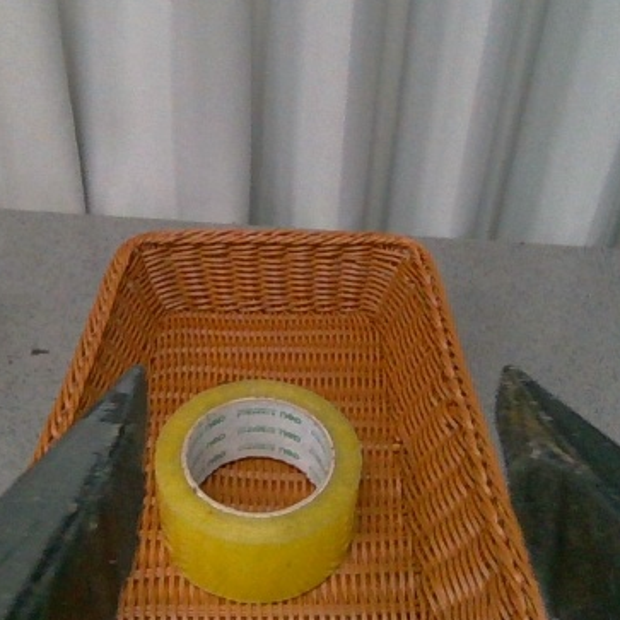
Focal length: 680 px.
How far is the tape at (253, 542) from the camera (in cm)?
35.0
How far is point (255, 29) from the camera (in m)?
0.62
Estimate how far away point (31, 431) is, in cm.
46.4
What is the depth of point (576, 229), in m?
0.68
